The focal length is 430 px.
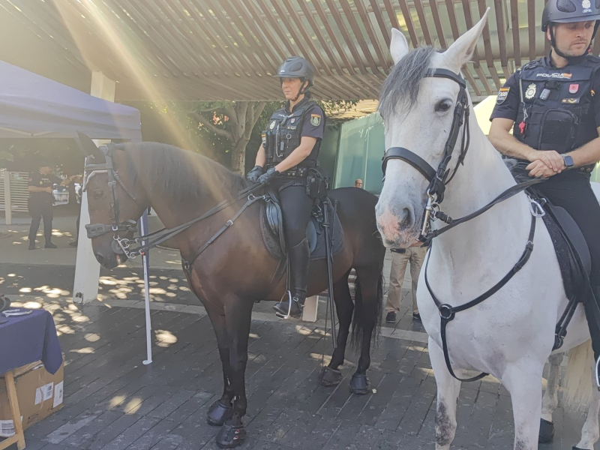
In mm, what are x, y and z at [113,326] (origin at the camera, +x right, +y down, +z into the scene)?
(-2455, 1339, 5656)

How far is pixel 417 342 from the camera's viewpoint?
5.42m

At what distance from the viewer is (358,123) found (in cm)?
1248

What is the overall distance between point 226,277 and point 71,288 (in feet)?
17.4

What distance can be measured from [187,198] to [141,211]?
34 cm

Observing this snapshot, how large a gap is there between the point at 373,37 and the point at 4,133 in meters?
5.58

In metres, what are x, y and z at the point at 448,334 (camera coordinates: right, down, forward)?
(0.78, 0.58, 2.27)

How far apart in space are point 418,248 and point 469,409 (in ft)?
8.53

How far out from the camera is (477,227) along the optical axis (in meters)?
2.09

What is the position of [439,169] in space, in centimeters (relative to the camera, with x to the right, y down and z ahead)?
(55, -22, 170)

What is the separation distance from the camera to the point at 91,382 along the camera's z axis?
13.7 ft

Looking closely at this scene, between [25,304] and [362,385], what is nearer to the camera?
[362,385]

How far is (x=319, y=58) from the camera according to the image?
18.9ft

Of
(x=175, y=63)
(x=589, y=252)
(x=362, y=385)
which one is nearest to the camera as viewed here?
(x=589, y=252)

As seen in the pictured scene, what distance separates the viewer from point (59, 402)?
12.1ft

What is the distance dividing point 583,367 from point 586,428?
0.43 meters

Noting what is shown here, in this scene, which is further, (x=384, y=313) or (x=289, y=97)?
(x=384, y=313)

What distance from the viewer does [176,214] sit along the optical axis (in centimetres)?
326

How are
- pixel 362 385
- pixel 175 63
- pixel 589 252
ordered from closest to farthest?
pixel 589 252
pixel 362 385
pixel 175 63

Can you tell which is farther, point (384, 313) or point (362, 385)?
point (384, 313)

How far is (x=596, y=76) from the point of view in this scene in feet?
7.44

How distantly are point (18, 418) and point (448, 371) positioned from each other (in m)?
3.09

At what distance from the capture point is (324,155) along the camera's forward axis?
15.9m
